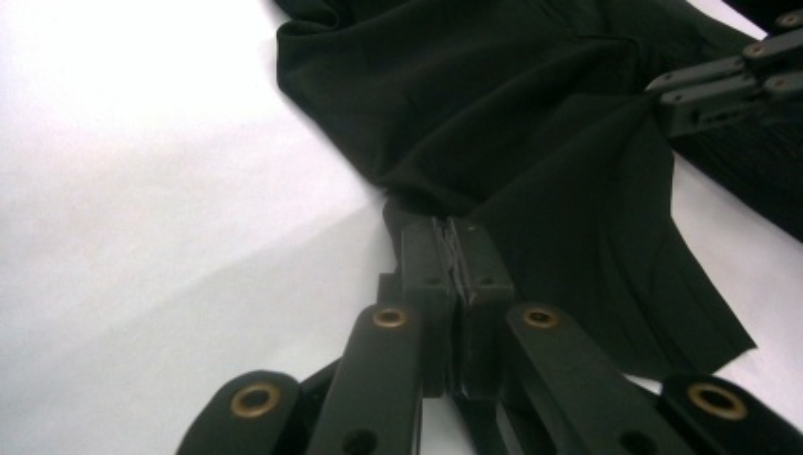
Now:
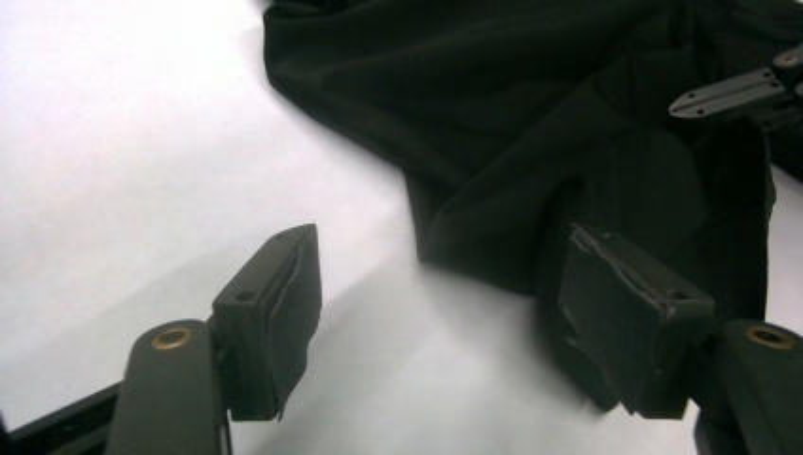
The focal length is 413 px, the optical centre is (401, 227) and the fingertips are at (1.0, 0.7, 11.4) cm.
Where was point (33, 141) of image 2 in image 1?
[72, 132]
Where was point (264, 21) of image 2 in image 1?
[277, 37]
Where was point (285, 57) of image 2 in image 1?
[296, 69]
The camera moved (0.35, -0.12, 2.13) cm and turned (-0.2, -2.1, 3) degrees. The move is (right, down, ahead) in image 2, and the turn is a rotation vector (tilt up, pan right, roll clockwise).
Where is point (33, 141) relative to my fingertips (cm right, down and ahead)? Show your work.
Same point in image 1: (72, 132)
Lens distortion: small
Without the rotation = (72, 132) rotated by (0.2, 2.1, -3) degrees = (91, 150)
Disparity in x = 91 - 33 = 58 px
Pixels from centre = 91 - 401 = -310 px
Depth = (focal length * move right - pixels from centre * move ahead) / disparity = (413 * 0.35 - (-310) * 2.13) / 58 = (144.55 - (-660.3)) / 58 = 804.85 / 58 = 13.9 cm
Right of the camera: about -12.6 cm
Down from the camera: about -2.9 cm
From the fingertips = (right, down, depth) - fingertips = (-12.6, -2.9, 13.9) - (1.0, 0.7, 11.4) = (-13.6, -3.6, 2.5) cm
Would closing now pinch that exact spot? no
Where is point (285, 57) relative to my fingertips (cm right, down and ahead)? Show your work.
Same point in image 1: (296, 69)
Lens distortion: small
Without the rotation = (296, 69) rotated by (0.2, 2.1, -3) degrees = (304, 74)
Disparity in x = 304 - 285 = 19 px
Pixels from centre = 304 - 401 = -97 px
Depth = (focal length * move right - pixels from centre * move ahead) / disparity = (413 * 0.35 - (-97) * 2.13) / 19 = (144.55 - (-206.61)) / 19 = 351.16 / 19 = 18.5 cm
Right of the camera = (x - centre x) * depth / focal length = (285 - 401) * 18.5 / 413 = -5.2 cm
Down from the camera = (y - centre y) * depth / focal length = (57 - 227) * 18.5 / 413 = -7.6 cm
From the fingertips = (right, down, depth) - fingertips = (-5.2, -7.6, 18.5) - (1.0, 0.7, 11.4) = (-6.2, -8.3, 7.1) cm
Would closing now pinch that exact spot? no
